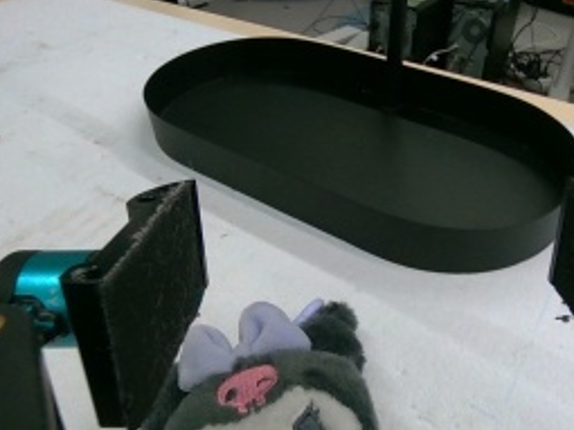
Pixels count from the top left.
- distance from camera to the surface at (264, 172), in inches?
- 10.7 in
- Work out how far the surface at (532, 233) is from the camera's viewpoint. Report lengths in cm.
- 22.5 cm
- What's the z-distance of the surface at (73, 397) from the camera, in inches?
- 7.9 in
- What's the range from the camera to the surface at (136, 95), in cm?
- 41.2 cm
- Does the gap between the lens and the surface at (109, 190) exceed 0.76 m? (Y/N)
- N
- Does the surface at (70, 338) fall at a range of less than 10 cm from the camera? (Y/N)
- Y
